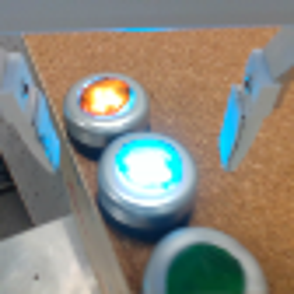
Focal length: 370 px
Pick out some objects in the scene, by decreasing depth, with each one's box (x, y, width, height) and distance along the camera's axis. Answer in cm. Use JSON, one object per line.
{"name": "round silver push light", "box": [63, 74, 87, 73], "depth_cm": 27.9}
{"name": "round silver push light", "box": [98, 133, 98, 98], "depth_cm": 23.2}
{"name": "round silver push light", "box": [144, 228, 126, 66], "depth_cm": 20.4}

